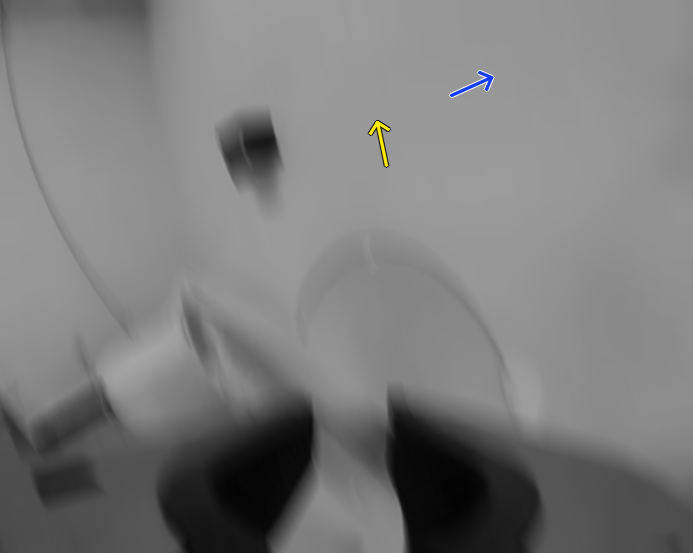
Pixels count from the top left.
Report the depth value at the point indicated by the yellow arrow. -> Looks like 468 millimetres.
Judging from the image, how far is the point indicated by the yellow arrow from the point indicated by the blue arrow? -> Approximately 230 millimetres.
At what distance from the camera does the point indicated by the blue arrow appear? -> It's 309 millimetres away.
